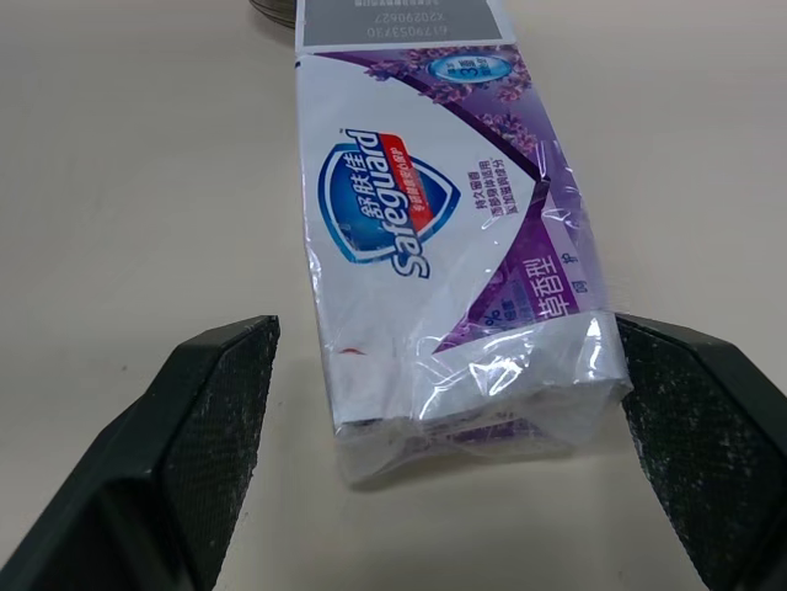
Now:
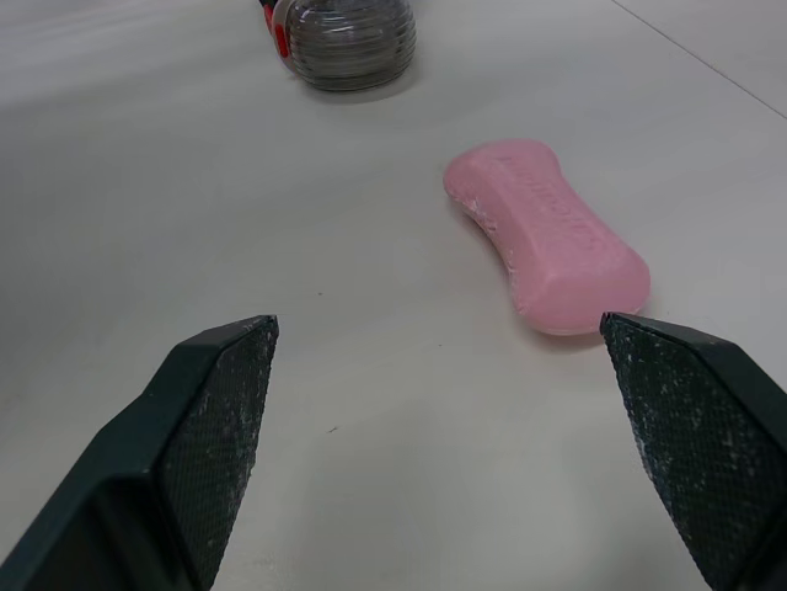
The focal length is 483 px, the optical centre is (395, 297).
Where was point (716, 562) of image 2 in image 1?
on the gripper
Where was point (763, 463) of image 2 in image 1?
on the gripper
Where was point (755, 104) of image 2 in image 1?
out of view
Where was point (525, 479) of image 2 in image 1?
out of view
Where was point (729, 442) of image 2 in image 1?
on the gripper
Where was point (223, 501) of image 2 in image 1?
on the gripper
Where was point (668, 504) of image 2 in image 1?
on the gripper
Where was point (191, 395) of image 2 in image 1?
on the gripper
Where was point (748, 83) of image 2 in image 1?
out of view
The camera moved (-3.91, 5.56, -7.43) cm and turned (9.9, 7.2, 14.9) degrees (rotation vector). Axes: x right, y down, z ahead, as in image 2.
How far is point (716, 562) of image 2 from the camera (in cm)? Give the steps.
Match in image 1: it moves with the camera, so can't triangulate
Depth ≈ 6.8 cm
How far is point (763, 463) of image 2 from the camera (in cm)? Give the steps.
Match in image 1: it moves with the camera, so can't triangulate
Depth ≈ 6.0 cm
